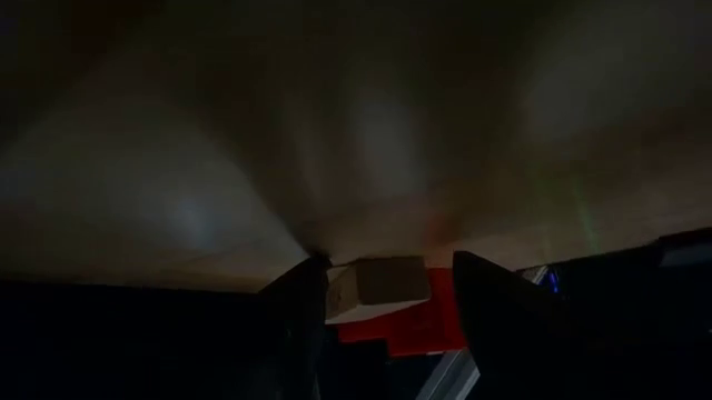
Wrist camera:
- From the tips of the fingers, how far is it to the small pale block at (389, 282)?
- 0.3 inches
